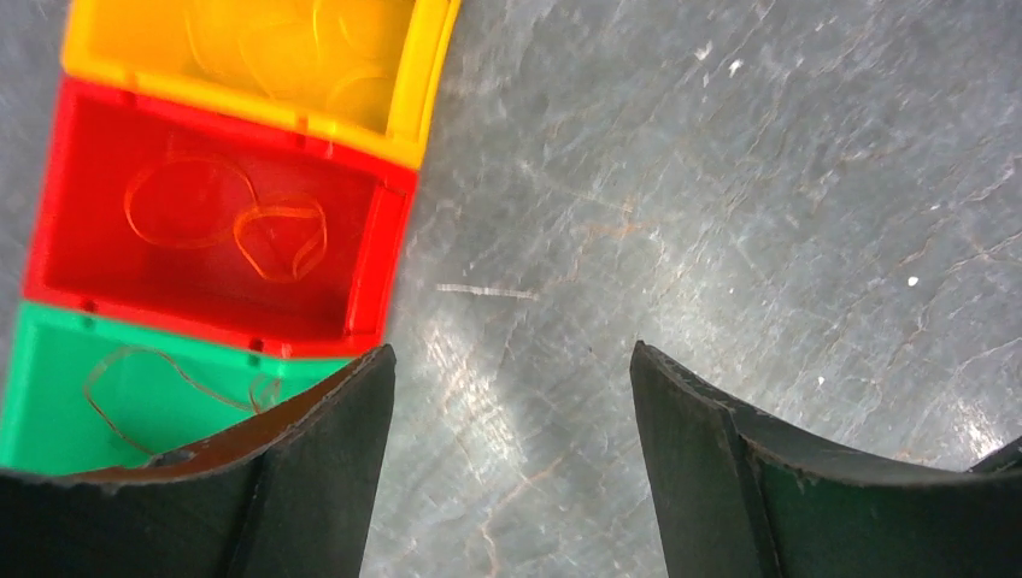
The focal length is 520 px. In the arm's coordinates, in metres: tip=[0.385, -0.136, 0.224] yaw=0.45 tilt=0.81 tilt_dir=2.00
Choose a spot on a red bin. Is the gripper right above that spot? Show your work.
Red bin: pixel (374, 259)
Where the gripper would land: (507, 299)
Offset right in the picture ≈ -0.080 m
Offset up in the picture ≈ 0.029 m
Picture right, in the arm's axes = (cos(yaw), sin(yaw)) = (cos(0.45), sin(0.45)) = (0.900, 0.435)
Picture up, in the arm's axes = (-sin(yaw), cos(yaw)) = (-0.435, 0.900)
Move = offset right × picture right + offset up × picture up = -0.080 × (0.900, 0.435) + 0.029 × (-0.435, 0.900) = (-0.085, -0.009) m
Target = tip + move = (0.385, -0.136) + (-0.085, -0.009) = (0.300, -0.145) m
Length of the move = √((-0.085)² + (-0.009)²) = 0.085 m
Lined up (within 0.02 m)? 0.085 ≥ 0.02, so no
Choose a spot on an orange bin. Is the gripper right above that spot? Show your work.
Orange bin: pixel (416, 84)
Where the gripper would land: (507, 299)
Offset right in the picture ≈ -0.053 m
Offset up in the picture ≈ 0.131 m
Picture right, in the arm's axes = (cos(yaw), sin(yaw)) = (cos(0.45), sin(0.45)) = (0.900, 0.435)
Picture up, in the arm's axes = (-sin(yaw), cos(yaw)) = (-0.435, 0.900)
Move = offset right × picture right + offset up × picture up = -0.053 × (0.900, 0.435) + 0.131 × (-0.435, 0.900) = (-0.105, 0.095) m
Target = tip + move = (0.385, -0.136) + (-0.105, 0.095) = (0.280, -0.041) m
Length of the move = √((-0.105)² + 0.095²) = 0.142 m
Lined up (within 0.02 m)? 0.142 ≥ 0.02, so no
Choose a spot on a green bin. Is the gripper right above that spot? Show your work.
Green bin: pixel (36, 397)
Where the gripper would land: (507, 299)
Offset right in the picture ≈ -0.260 m
Offset up in the picture ≈ -0.046 m
Picture right, in the arm's axes = (cos(yaw), sin(yaw)) = (cos(0.45), sin(0.45)) = (0.900, 0.435)
Picture up, in the arm's axes = (-sin(yaw), cos(yaw)) = (-0.435, 0.900)
Move = offset right × picture right + offset up × picture up = -0.260 × (0.900, 0.435) + (-0.046) × (-0.435, 0.900) = (-0.214, -0.154) m
Target = tip + move = (0.385, -0.136) + (-0.214, -0.154) = (0.171, -0.290) m
Length of the move = √((-0.214)² + (-0.154)²) = 0.264 m
Lined up (within 0.02 m)? 0.264 ≥ 0.02, so no
